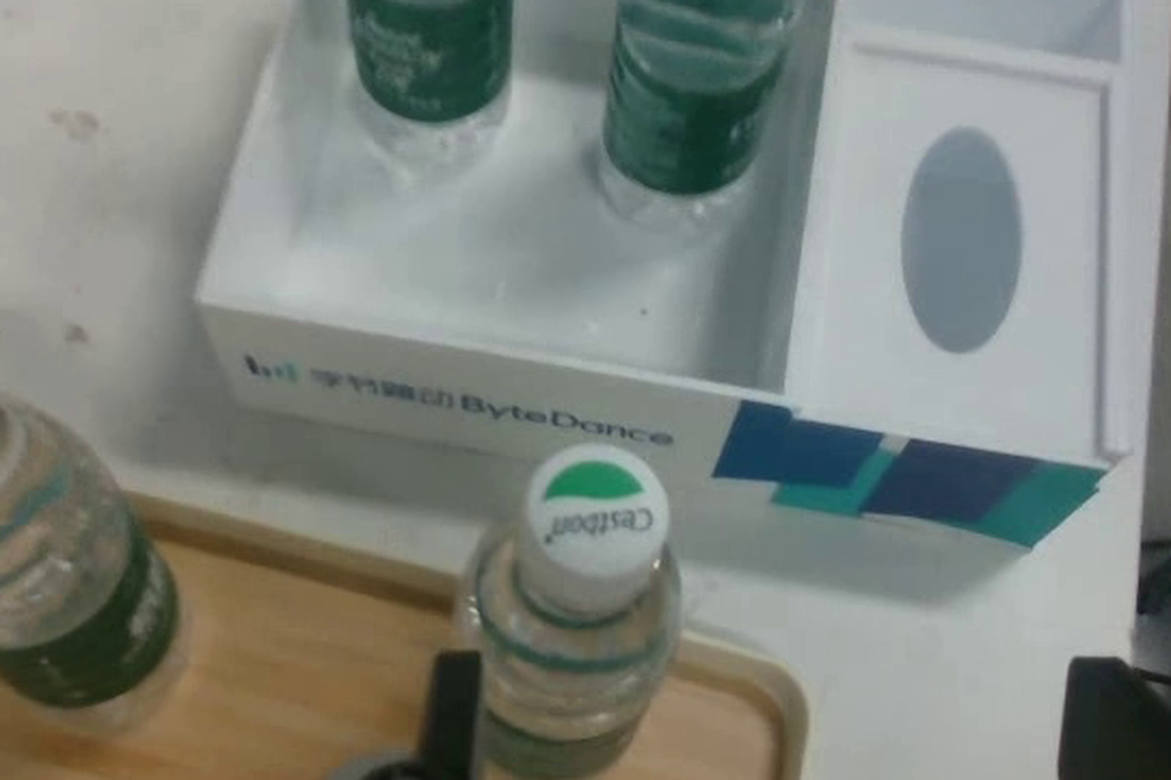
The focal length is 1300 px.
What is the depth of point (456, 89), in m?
0.487
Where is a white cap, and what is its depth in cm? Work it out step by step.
Pixel: (597, 515)
Endpoints: (566, 607), (619, 450)
Apparent span = √((619 − 566)² + (607 − 450)²) = 166 px
Real span ≈ 3.7 cm
Distance from the camera = focal length × real span / apparent span = 1300 × 3.7 / 166 = 29.0 cm
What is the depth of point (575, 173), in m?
0.537
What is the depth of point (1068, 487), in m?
0.435
